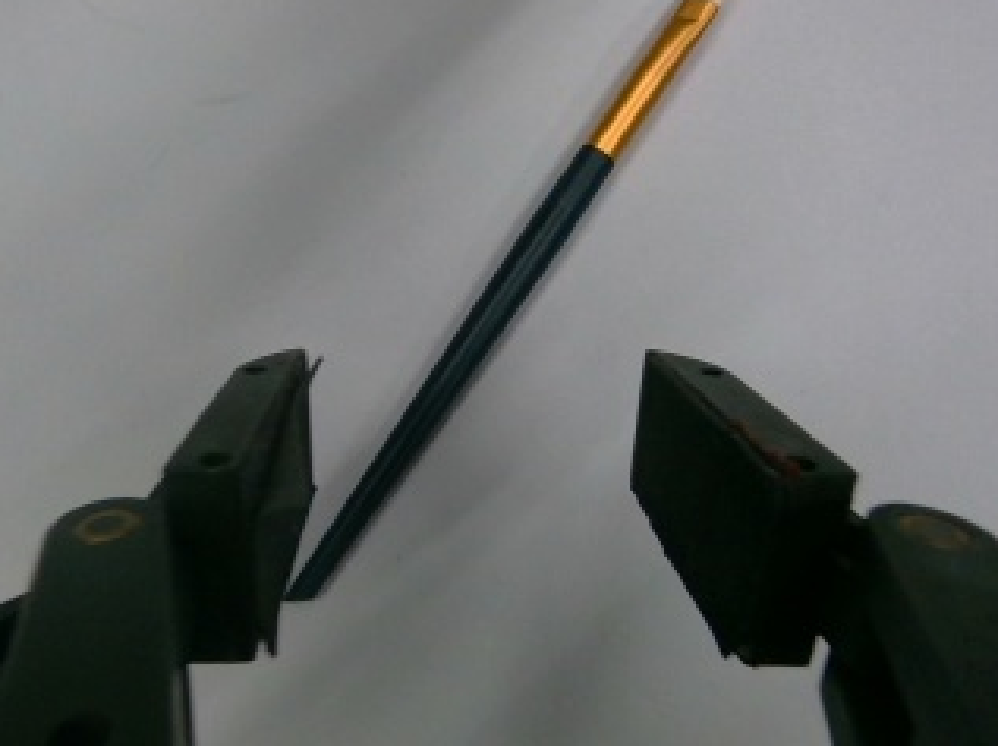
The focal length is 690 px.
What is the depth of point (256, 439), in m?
0.08
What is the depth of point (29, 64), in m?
0.14
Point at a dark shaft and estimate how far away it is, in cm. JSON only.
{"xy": [546, 234], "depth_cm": 13.5}
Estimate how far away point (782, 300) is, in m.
0.14
